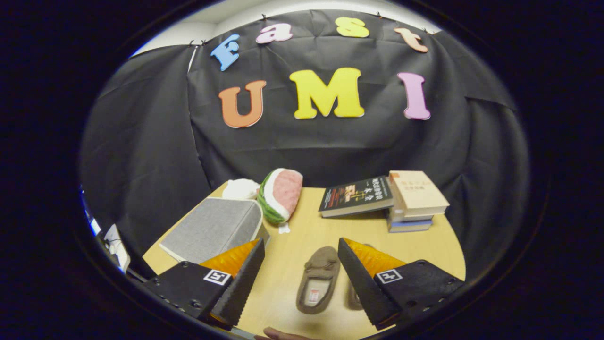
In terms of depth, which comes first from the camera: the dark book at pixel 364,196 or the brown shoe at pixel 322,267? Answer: The brown shoe.
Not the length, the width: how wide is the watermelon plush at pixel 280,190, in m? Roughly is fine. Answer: 0.14 m.
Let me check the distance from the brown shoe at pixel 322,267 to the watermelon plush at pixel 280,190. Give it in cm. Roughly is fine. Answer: 32 cm.
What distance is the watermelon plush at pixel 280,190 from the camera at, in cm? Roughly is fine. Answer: 53 cm.
